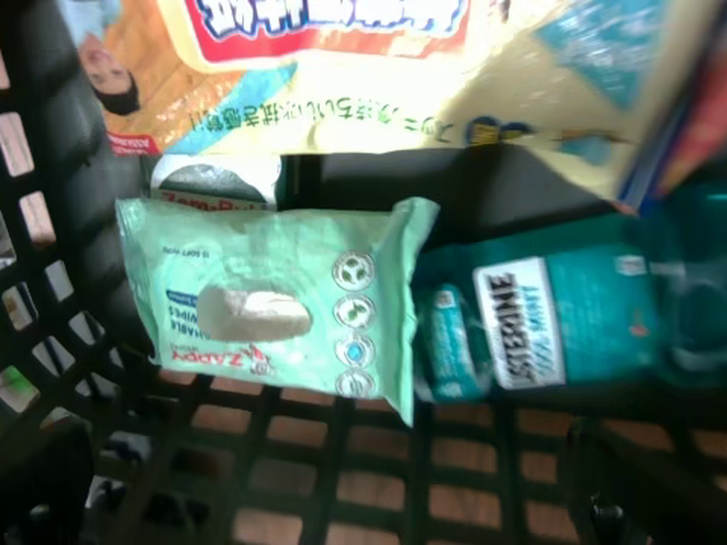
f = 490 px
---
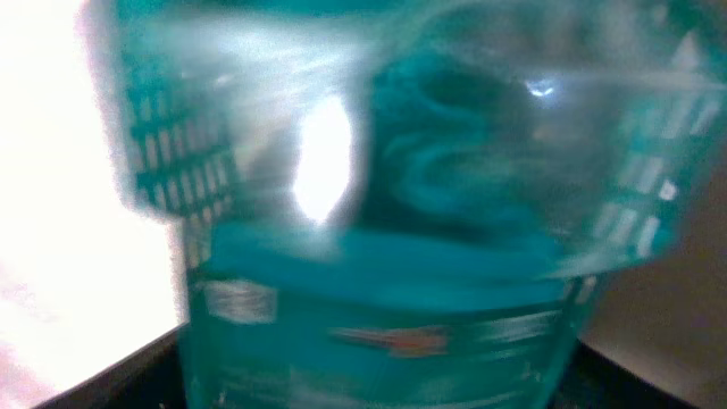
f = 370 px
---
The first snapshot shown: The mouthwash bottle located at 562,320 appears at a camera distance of 18.8 centimeters.
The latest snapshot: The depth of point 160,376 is 7.1 centimeters.
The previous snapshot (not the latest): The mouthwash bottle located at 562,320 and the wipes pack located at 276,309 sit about 10.5 centimeters from each other.
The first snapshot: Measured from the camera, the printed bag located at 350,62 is 15.0 centimeters away.
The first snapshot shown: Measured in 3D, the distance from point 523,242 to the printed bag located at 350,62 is 9.6 centimeters.
